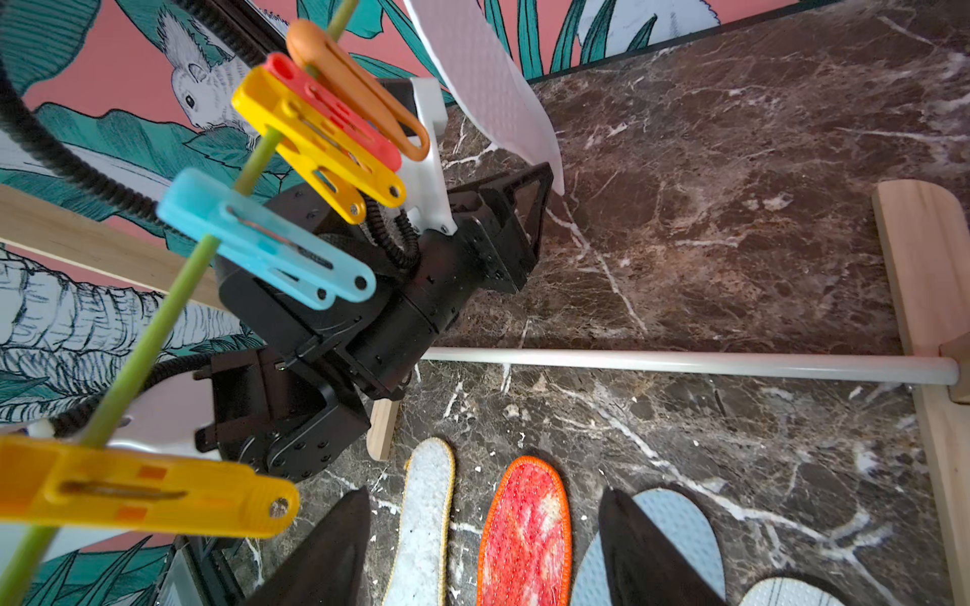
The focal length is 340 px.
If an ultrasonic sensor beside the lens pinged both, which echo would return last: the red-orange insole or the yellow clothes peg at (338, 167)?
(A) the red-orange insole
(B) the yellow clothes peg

(A) the red-orange insole

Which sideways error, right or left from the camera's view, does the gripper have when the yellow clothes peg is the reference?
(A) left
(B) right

(B) right

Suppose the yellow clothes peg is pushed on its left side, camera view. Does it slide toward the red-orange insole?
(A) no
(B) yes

(B) yes

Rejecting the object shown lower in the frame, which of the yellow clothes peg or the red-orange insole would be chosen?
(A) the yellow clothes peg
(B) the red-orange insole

(A) the yellow clothes peg

